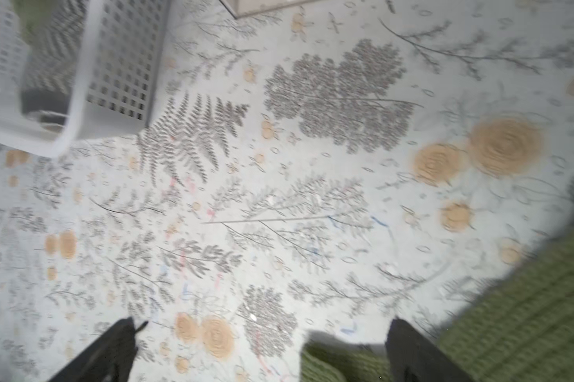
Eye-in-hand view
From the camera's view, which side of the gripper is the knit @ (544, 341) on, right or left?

right

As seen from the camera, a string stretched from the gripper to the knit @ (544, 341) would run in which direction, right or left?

right

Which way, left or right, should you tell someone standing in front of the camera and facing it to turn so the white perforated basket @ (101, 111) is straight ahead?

right

